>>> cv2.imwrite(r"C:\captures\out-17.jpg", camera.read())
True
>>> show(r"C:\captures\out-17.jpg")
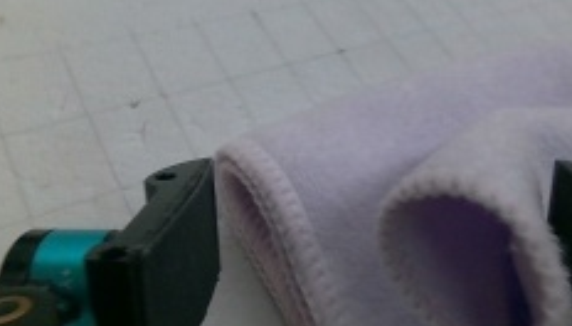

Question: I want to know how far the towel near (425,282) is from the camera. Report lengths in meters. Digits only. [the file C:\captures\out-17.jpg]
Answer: 0.087

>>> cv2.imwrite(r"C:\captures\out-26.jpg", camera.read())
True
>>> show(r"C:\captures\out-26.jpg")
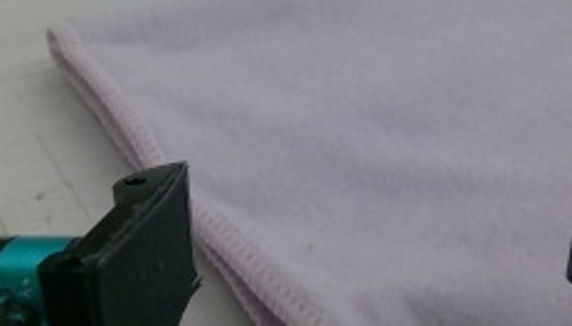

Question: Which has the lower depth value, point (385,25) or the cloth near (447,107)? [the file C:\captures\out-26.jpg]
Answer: cloth near (447,107)

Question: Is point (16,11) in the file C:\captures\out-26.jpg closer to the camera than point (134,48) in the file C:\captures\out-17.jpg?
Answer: no

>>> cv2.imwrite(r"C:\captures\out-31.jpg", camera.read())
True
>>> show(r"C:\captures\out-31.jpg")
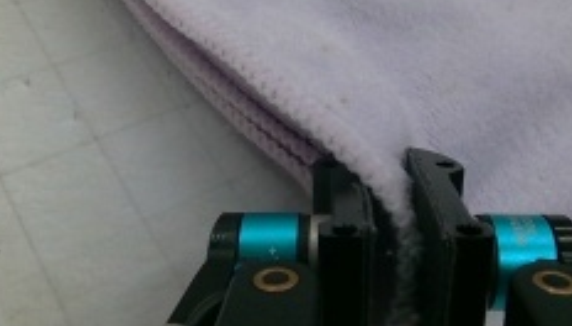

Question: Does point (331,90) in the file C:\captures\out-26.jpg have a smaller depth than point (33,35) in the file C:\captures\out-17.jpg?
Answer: no

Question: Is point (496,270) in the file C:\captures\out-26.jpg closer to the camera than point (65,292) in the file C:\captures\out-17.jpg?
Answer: no

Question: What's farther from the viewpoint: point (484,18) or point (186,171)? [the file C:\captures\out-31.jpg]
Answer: point (484,18)

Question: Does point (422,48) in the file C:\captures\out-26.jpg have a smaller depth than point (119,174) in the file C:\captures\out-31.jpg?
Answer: no

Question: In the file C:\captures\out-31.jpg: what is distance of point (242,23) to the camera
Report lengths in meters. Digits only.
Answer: 0.125

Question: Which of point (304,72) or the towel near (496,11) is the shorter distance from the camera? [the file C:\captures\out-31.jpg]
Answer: point (304,72)

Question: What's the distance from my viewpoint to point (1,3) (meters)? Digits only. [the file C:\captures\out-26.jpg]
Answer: 0.226

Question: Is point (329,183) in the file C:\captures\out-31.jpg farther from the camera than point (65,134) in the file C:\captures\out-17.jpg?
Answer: no

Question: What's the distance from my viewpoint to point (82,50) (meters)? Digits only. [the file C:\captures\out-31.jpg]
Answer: 0.135

